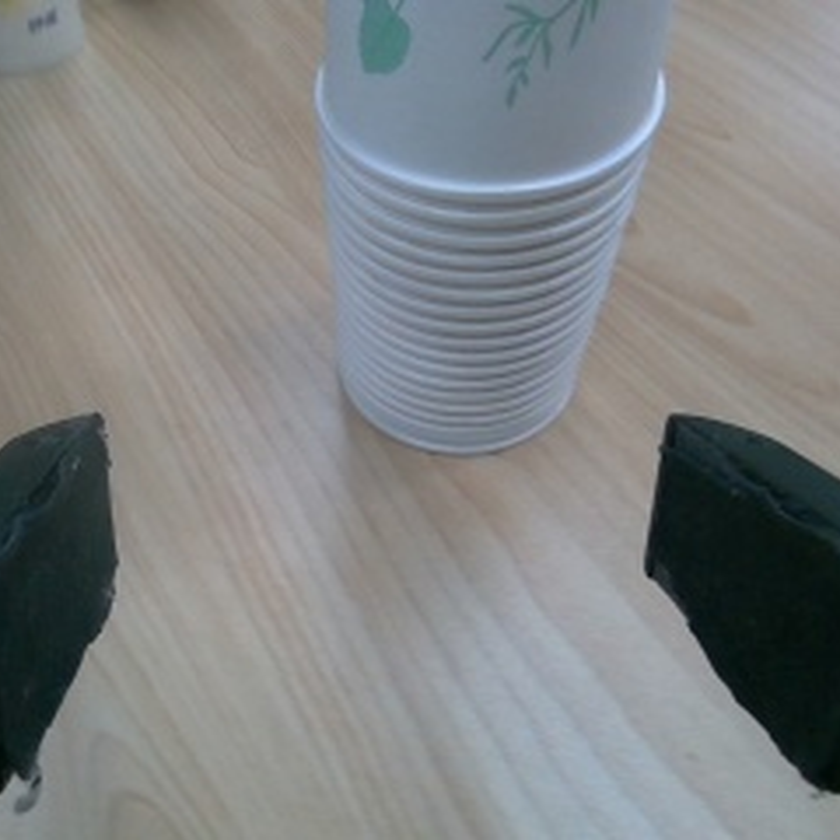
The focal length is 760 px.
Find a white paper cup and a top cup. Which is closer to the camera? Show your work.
White paper cup: at (5, 40), depth ≈ 34.3 cm
Top cup: at (488, 92), depth ≈ 12.9 cm
Comparison: 12.9 < 34.3
Closer to the camera: top cup
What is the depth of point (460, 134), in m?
0.136
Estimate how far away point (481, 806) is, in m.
0.169
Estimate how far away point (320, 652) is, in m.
0.191
